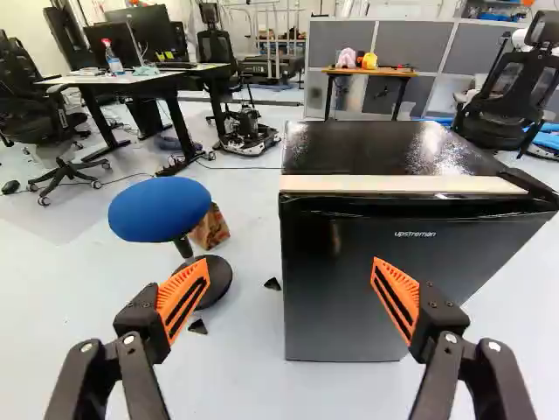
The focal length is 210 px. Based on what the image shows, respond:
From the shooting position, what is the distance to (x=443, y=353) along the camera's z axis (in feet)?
0.317

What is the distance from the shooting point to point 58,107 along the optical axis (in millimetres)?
1483

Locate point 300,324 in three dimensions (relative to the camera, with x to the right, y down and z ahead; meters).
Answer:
(0.038, 0.311, 0.613)

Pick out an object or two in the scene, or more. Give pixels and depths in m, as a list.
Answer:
- fridge [376, 147]: 0.478 m

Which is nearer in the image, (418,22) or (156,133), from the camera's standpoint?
(418,22)

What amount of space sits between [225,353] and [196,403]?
6.93 inches

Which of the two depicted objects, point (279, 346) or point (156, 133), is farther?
point (156, 133)

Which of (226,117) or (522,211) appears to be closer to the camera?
(522,211)

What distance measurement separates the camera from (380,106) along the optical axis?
2.827 meters

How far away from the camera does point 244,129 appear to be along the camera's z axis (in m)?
2.285

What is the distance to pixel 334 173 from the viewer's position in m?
0.389

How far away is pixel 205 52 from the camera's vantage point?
2217 mm

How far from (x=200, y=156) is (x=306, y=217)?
221.2 centimetres

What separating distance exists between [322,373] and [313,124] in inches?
35.08

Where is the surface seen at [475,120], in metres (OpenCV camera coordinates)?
(1.444, -0.752, 1.577)

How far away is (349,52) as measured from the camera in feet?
7.680

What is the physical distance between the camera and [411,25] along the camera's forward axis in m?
2.233

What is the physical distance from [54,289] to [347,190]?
1.567 meters
